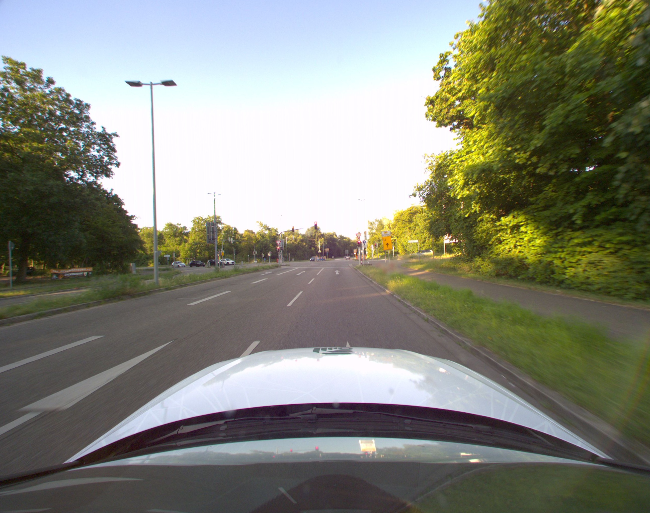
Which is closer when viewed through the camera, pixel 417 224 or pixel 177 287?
pixel 177 287

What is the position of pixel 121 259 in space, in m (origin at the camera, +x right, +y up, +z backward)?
(-25.41, -0.57, -29.72)

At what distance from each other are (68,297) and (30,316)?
2.01m

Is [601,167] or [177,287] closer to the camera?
[601,167]

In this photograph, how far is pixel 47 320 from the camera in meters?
6.26

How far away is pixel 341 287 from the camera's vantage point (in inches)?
454

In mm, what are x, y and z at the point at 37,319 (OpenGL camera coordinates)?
(-7672, -1668, -6396)

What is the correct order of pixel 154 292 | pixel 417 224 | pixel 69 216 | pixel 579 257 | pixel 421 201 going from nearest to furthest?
pixel 579 257
pixel 154 292
pixel 421 201
pixel 69 216
pixel 417 224

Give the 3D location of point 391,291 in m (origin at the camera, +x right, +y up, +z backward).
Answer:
(2.39, -1.37, -9.32)

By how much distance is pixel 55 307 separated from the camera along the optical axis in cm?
719

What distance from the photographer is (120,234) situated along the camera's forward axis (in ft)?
93.1

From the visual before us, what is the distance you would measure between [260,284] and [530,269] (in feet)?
39.4

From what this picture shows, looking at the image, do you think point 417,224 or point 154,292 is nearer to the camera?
point 154,292

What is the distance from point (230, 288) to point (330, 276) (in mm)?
7724

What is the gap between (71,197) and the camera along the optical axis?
745 inches

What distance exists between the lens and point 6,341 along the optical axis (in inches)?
185

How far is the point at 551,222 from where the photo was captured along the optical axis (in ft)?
26.8

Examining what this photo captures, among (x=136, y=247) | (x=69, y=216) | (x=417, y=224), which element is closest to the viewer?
(x=69, y=216)

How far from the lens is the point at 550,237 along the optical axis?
8.52 meters

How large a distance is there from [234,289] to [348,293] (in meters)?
5.43

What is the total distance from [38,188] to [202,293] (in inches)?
657

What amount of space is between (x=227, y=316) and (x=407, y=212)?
7573cm

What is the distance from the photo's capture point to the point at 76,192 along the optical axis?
21.0m
